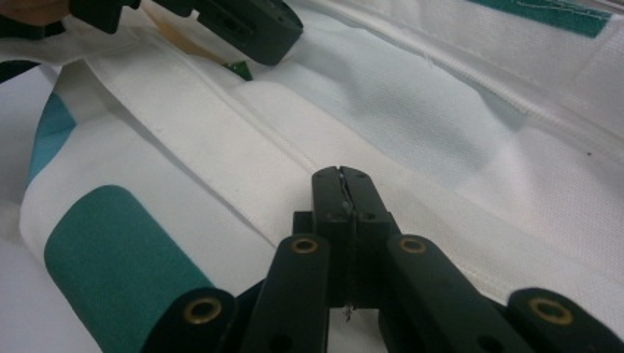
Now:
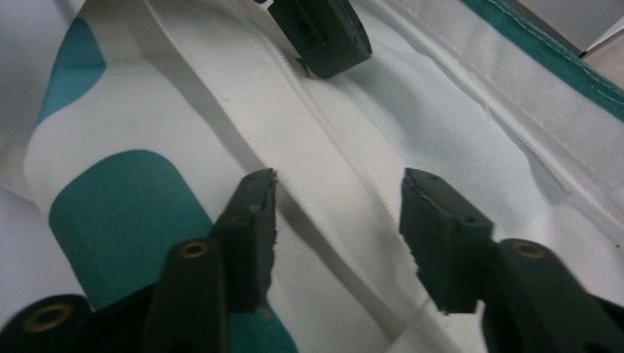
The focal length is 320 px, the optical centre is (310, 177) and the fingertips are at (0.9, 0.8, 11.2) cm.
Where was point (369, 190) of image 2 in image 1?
[308, 170]
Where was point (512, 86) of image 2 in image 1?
[442, 27]
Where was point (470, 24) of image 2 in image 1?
out of view
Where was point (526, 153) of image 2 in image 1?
[475, 88]
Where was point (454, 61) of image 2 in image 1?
[385, 23]
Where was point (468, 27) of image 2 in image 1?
out of view
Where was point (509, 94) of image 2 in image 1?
[442, 37]
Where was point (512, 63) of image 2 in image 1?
[434, 6]
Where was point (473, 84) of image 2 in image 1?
[407, 39]
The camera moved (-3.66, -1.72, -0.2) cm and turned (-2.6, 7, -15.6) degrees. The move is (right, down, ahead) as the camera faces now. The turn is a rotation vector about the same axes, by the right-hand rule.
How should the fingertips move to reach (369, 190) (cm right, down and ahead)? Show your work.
Match in image 1: (308, 170)
Lens distortion: small
With the camera's turn undone = (308, 170) rotated by (2.6, -7, 15.6) degrees = (273, 150)
Disparity in x = 273 - 369 = -96 px
Pixels from centre = 273 - 310 = -37 px
Depth = (focal length * move right - pixels from centre * move ahead) / disparity = (320 * (-3.66) - (-37) * (-0.2)) / (-96) = (-1171.2 - 7.4) / (-96) = -1178.6 / (-96) = 12.3 cm
Right of the camera = (x - centre x) * depth / focal length = (369 - 310) * 12.3 / 320 = 2.3 cm
Down from the camera = (y - centre y) * depth / focal length = (190 - 177) * 12.3 / 320 = 0.5 cm
From the fingertips = (right, down, depth) - fingertips = (2.3, 0.5, 12.3) - (0.9, 0.8, 11.2) = (1.4, -0.3, 1.1) cm
Would the fingertips close on that exact spot? maybe
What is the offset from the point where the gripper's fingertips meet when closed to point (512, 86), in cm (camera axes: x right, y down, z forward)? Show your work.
Match in image 1: (442, 27)
Lens distortion: small
With the camera's turn undone = (442, 27) rotated by (2.6, -7, 15.6) degrees = (436, 52)
Disparity in x = 436 - 512 = -76 px
Pixels from centre = 436 - 310 = 126 px
Depth = (focal length * move right - pixels from centre * move ahead) / disparity = (320 * (-3.66) - 126 * (-0.2)) / (-76) = (-1171.2 - (-25.2)) / (-76) = -1146 / (-76) = 15.1 cm
Right of the camera = (x - centre x) * depth / focal length = (512 - 310) * 15.1 / 320 = 9.5 cm
Down from the camera = (y - centre y) * depth / focal length = (86 - 177) * 15.1 / 320 = -4.3 cm
From the fingertips = (right, down, depth) - fingertips = (9.5, -4.3, 15.1) - (0.9, 0.8, 11.2) = (8.6, -5.1, 3.9) cm
Would the fingertips close on that exact spot? no
